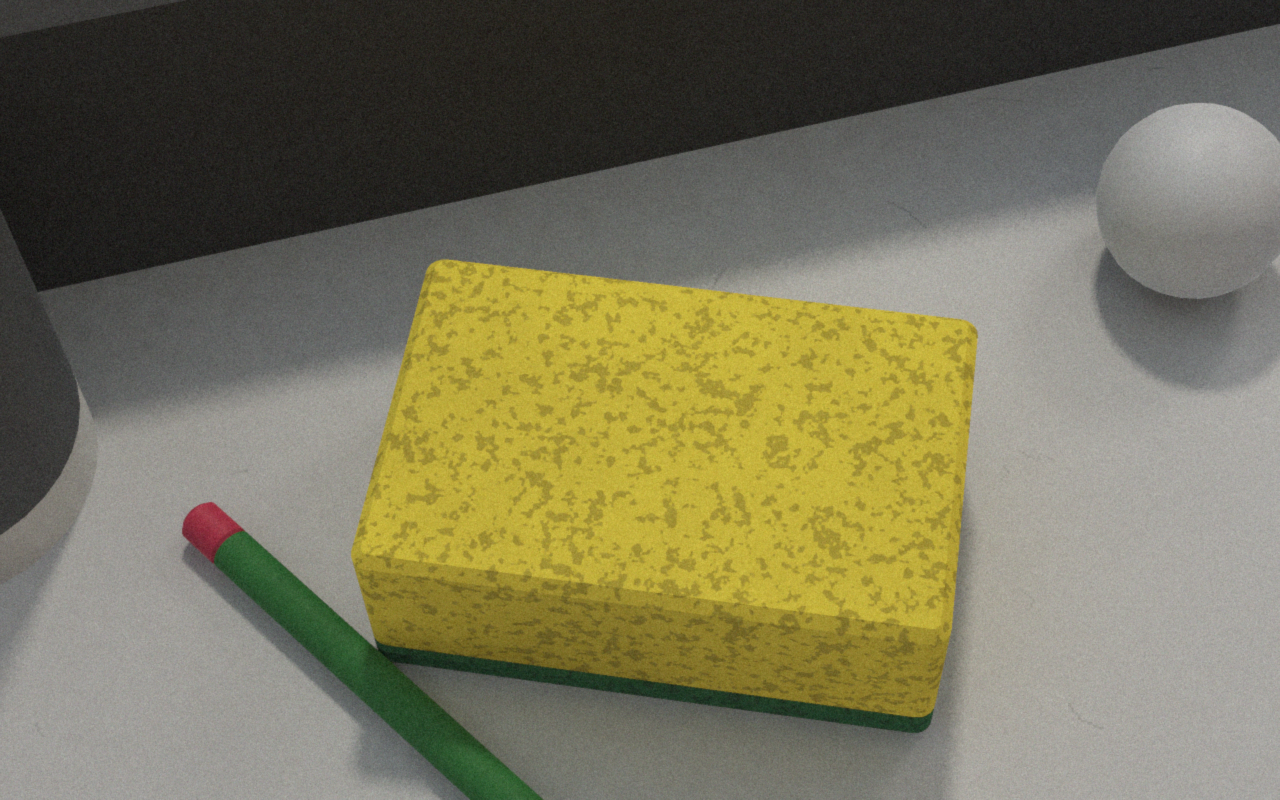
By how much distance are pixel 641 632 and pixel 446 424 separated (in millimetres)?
52

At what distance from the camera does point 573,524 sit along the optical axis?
0.369 meters

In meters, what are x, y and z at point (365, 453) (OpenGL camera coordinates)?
(-0.056, -0.011, -0.424)

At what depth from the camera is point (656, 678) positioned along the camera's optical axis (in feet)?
1.264

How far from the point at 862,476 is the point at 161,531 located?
141 millimetres

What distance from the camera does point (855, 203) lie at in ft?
1.498

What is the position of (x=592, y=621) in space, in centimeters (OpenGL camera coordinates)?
(-0.8, -3.9, -37.0)

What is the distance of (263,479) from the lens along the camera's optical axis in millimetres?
422

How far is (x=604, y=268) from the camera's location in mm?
449

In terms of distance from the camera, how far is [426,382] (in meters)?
0.386

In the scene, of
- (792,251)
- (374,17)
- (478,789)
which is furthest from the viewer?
(792,251)

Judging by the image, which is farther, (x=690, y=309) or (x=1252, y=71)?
(x=1252, y=71)

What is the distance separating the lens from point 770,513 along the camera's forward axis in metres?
0.369

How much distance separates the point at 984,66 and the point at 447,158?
4.79 inches

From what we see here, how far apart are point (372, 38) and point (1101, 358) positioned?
162mm

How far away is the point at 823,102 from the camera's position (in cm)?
46.4

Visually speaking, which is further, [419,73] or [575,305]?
[419,73]
